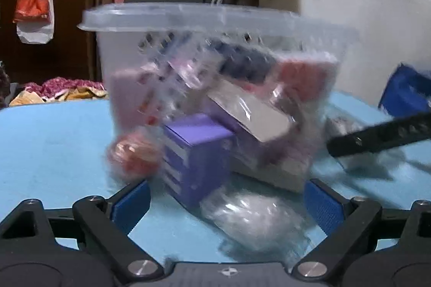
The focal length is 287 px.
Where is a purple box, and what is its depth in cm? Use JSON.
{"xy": [196, 152], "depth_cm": 18.1}
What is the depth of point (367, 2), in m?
0.837
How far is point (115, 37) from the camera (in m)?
0.210
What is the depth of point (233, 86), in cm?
21.8
